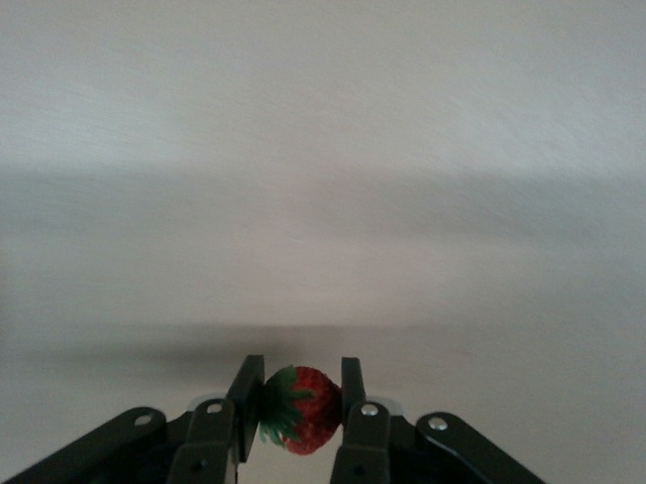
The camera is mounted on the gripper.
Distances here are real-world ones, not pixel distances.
<question>What's the length of the vector from the spot at (407,205) to the spot at (116,412)? Answer in a sentence.</question>
<answer>The distance from the spot at (407,205) to the spot at (116,412) is 18.0 cm.</answer>
<question>does the camera sit more than 11 cm from the spot at (514,47)</question>
<answer>yes</answer>
<question>Please compare the strawberry and the spot at (387,353) and say which is nearer to the camera. Answer in a sentence.</question>
<answer>Comparing the strawberry with the spot at (387,353), the nearer to the camera is the strawberry.</answer>
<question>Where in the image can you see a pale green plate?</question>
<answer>This image doesn't seem to have a pale green plate in it.</answer>
